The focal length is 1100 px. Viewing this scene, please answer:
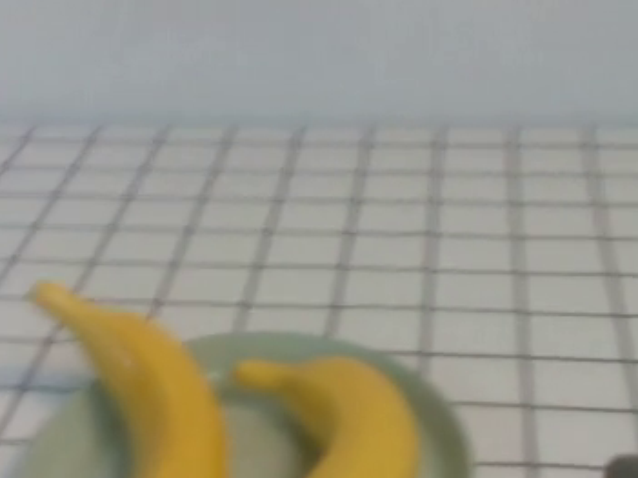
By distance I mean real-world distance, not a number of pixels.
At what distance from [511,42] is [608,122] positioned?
3.41 inches

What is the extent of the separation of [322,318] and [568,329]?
0.123 meters

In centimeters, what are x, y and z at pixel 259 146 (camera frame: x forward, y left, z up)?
(75.7, 4.1, 6.3)

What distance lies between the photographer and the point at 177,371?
453mm

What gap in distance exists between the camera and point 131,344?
0.466 m

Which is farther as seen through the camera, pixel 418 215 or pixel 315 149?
pixel 315 149

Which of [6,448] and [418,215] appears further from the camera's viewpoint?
[418,215]

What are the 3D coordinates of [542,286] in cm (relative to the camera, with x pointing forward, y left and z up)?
(59.5, -11.9, -2.6)

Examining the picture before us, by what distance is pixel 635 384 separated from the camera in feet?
1.698

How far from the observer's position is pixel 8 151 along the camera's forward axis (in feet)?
2.481

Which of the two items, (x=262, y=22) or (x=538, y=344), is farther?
(x=262, y=22)

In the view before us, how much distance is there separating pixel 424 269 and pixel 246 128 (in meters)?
0.221

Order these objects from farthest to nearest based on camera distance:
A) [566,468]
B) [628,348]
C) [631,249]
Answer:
[631,249] → [628,348] → [566,468]

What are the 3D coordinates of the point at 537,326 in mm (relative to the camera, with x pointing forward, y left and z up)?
(560, -110, -44)

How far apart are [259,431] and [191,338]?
62mm

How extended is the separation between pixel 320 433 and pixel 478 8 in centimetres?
36.8

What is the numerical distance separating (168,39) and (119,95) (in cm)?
5.5

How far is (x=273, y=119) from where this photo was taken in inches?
30.30

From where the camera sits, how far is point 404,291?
591 millimetres

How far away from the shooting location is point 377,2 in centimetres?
72.5

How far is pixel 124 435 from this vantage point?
1.569ft

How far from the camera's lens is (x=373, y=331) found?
0.558 metres

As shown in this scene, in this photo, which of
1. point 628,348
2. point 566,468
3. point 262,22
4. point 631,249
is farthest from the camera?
point 262,22
